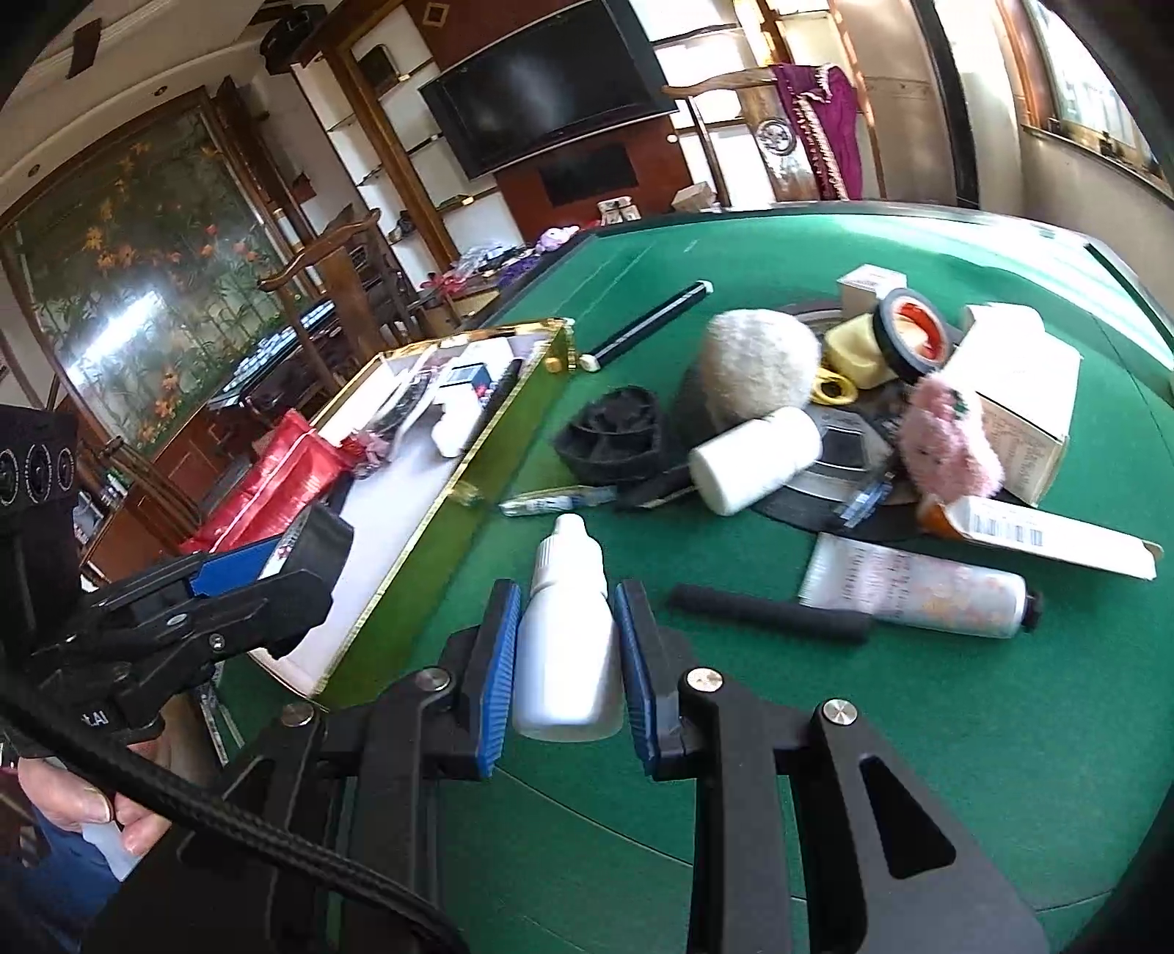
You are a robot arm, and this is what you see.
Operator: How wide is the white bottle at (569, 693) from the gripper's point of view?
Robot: Something like 22 millimetres.
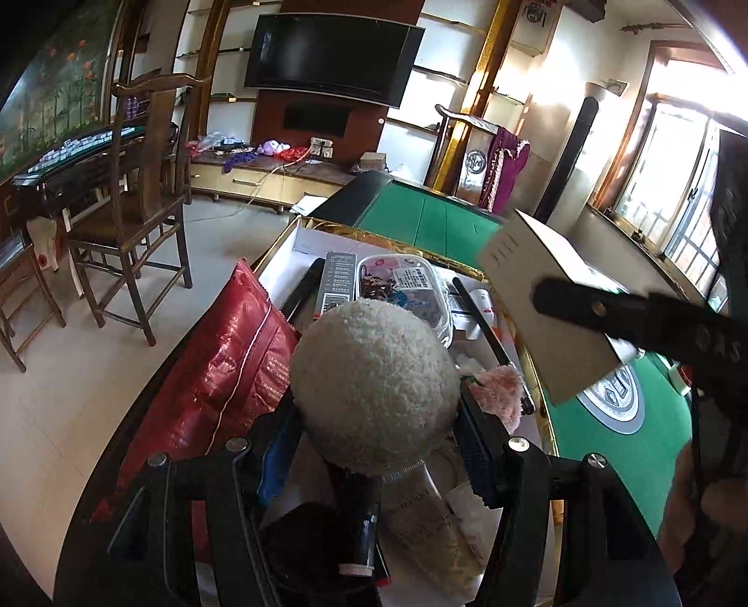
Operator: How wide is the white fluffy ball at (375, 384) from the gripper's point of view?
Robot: Something like 55 millimetres.
